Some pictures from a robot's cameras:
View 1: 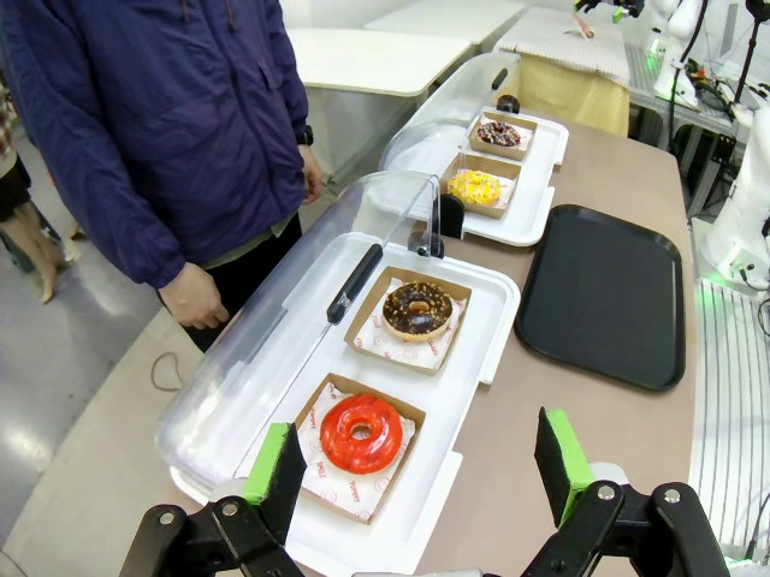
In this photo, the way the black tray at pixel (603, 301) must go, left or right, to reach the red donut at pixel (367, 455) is left.
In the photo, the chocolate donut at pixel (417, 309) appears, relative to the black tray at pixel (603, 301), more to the left.
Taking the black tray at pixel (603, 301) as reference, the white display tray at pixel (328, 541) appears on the left side in the photo.
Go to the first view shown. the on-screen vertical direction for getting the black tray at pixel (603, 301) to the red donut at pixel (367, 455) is down
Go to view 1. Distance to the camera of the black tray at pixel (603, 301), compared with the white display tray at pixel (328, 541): farther.
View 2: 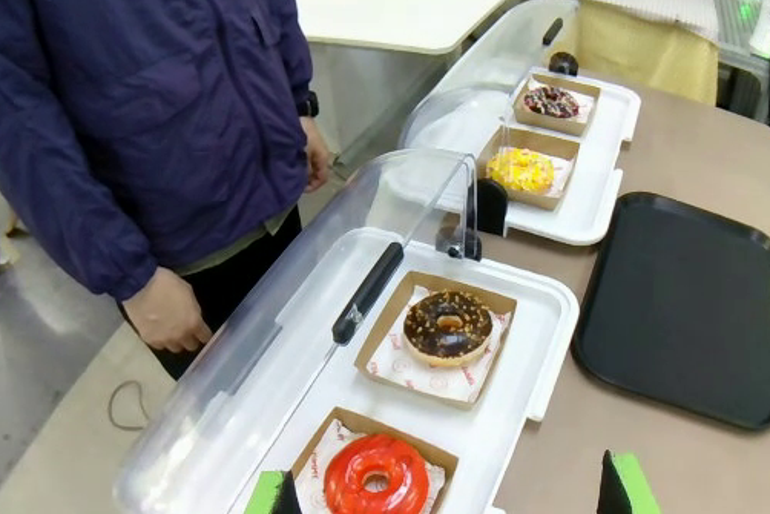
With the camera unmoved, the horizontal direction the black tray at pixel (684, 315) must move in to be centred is left.
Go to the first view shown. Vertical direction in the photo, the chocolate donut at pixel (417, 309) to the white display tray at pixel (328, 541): down.
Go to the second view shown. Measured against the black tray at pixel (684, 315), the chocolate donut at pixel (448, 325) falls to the left in the image.
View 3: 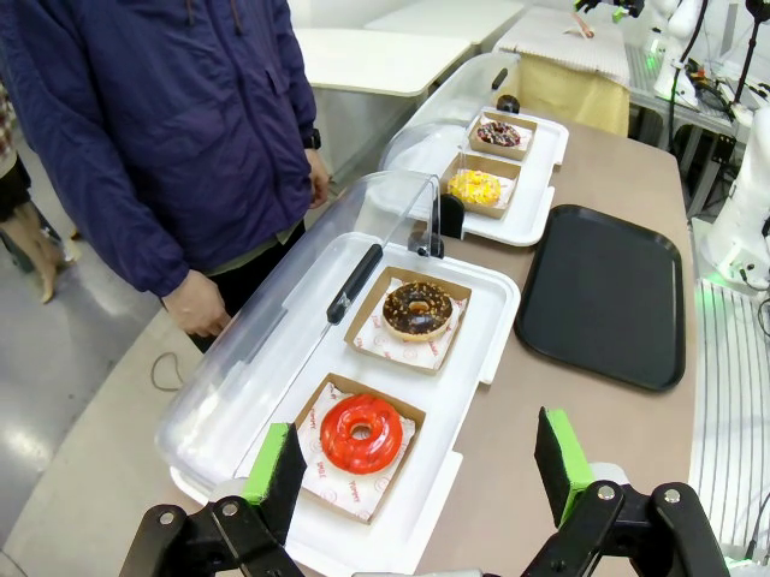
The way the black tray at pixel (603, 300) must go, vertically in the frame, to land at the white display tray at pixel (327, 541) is down.
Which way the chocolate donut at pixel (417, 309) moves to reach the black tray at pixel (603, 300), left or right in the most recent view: right.
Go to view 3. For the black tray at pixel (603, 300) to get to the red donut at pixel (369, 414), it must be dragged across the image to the left.
